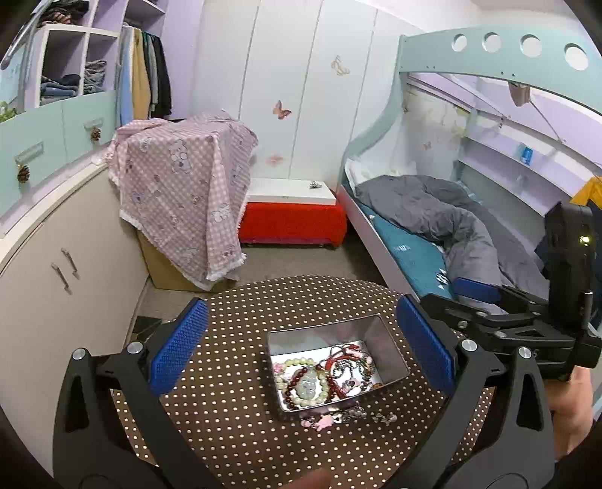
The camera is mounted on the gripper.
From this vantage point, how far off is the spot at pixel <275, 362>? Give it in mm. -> About 253 mm
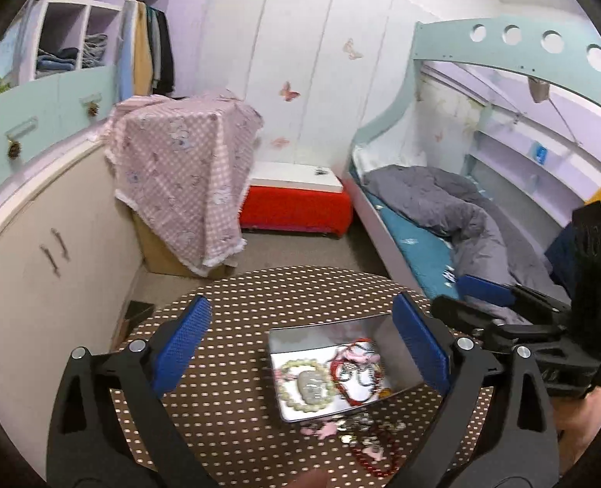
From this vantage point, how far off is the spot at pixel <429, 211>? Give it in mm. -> About 1083 mm
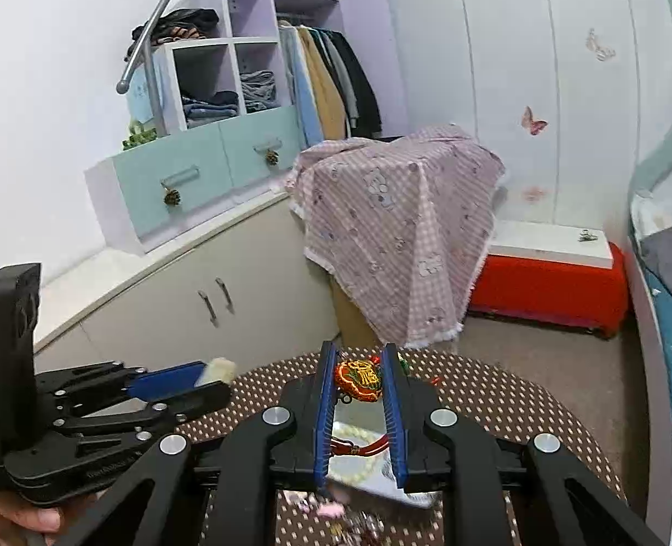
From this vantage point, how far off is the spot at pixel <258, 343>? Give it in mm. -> About 1102 mm
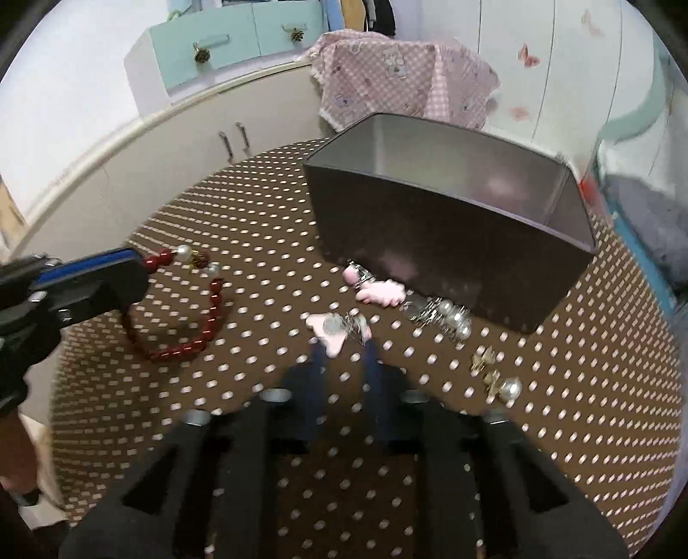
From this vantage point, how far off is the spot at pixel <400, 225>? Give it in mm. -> About 115 mm
